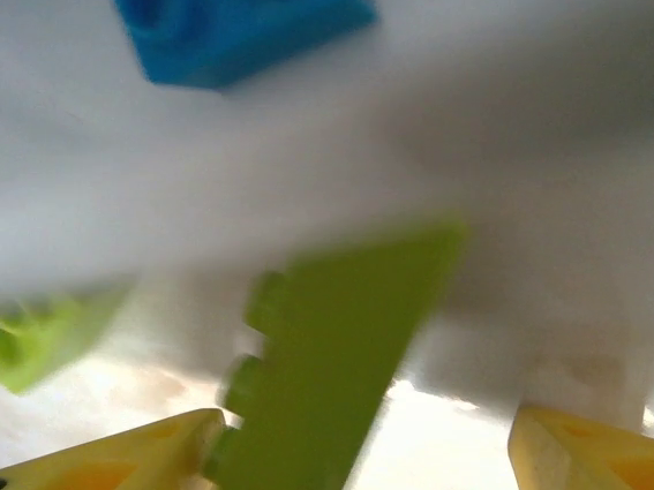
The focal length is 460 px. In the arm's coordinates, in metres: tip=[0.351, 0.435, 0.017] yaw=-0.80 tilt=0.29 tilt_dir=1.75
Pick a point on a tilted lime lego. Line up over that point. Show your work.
Tilted lime lego: at (335, 370)
Going straight down, the gripper lands at: (372, 431)
Error right in the picture ≈ -0.002 m
Error up in the picture ≈ 0.022 m
Picture right, in the arm's axes = (cos(yaw), sin(yaw)) = (cos(-0.80), sin(-0.80)) = (0.697, -0.717)
Picture up, in the arm's axes = (-sin(yaw), cos(yaw)) = (0.717, 0.697)
Move = error right * picture right + error up * picture up = -0.002 * (0.697, -0.717) + 0.022 * (0.717, 0.697) = (0.014, 0.017) m
Goal = tip + move = (0.351, 0.435) + (0.014, 0.017) = (0.365, 0.452) m
Distance to move = sqrt(0.014^2 + 0.017^2) = 0.022 m
Lined up before moving (within 0.02 m)? 0.022 >= 0.02, so no
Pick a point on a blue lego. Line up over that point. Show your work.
Blue lego: at (237, 24)
Going straight down, the gripper lands at: (372, 431)
Error right in the picture ≈ -0.015 m
Error up in the picture ≈ 0.073 m
Picture right, in the arm's axes = (cos(yaw), sin(yaw)) = (cos(-0.80), sin(-0.80)) = (0.697, -0.717)
Picture up, in the arm's axes = (-sin(yaw), cos(yaw)) = (0.717, 0.697)
Move = error right * picture right + error up * picture up = -0.015 * (0.697, -0.717) + 0.073 * (0.717, 0.697) = (0.042, 0.062) m
Goal = tip + move = (0.351, 0.435) + (0.042, 0.062) = (0.393, 0.497) m
Distance to move = sqrt(0.042^2 + 0.062^2) = 0.075 m
Lined up before moving (within 0.02 m)? 0.075 >= 0.02, so no
